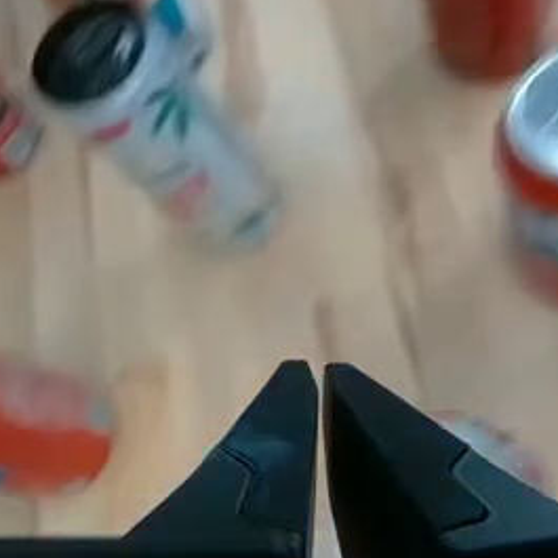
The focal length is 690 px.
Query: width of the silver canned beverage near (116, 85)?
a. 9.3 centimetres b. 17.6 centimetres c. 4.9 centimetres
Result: c. 4.9 centimetres
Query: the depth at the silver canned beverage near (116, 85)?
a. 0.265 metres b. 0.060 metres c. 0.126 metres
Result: a. 0.265 metres
